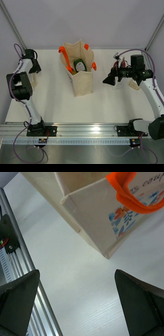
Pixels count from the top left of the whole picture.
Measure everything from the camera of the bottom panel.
* **TCP lateral offset to the bag at x=90, y=213:** right by 2.2 centimetres
* **forward gripper travel left to the bag at x=90, y=213:** 10.3 centimetres
